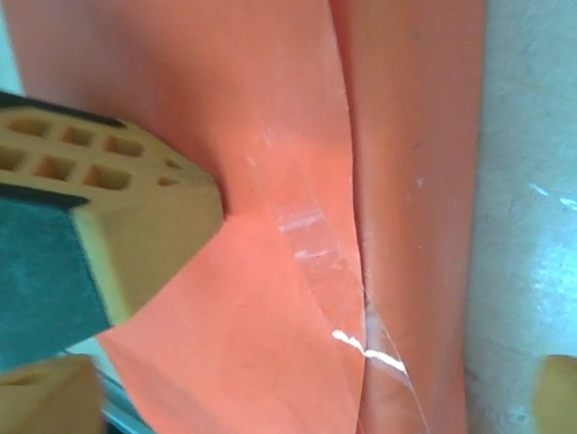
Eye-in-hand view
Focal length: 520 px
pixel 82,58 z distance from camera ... 161 millimetres
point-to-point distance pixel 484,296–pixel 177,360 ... 112 millimetres
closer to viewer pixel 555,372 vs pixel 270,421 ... pixel 555,372
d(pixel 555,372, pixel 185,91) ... 103 millimetres
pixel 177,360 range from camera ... 187 millimetres
